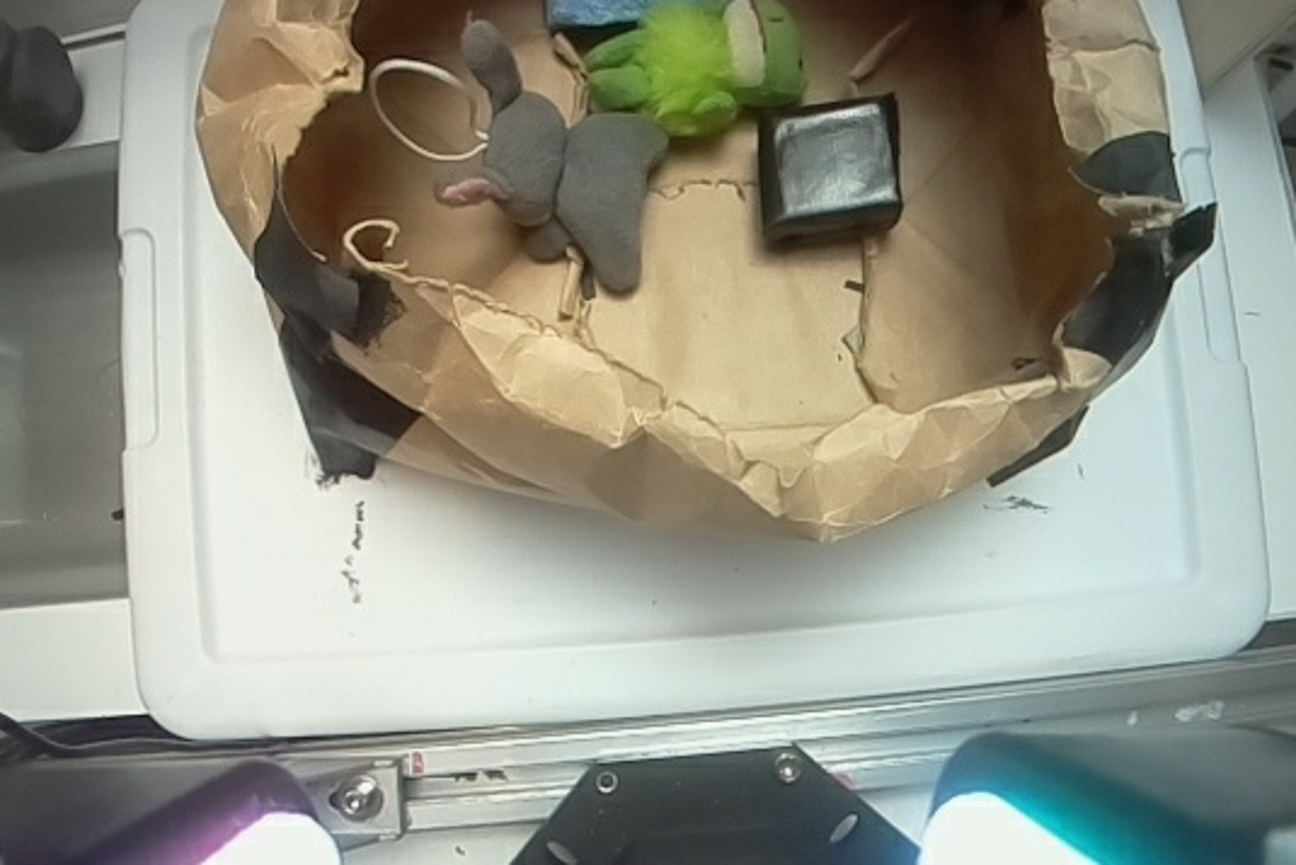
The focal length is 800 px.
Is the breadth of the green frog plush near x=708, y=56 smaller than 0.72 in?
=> no
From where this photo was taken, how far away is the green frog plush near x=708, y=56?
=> about 26 cm
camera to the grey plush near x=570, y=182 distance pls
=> about 26 cm
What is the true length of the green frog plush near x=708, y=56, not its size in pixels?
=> about 7 cm
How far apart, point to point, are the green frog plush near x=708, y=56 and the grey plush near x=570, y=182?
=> about 6 cm
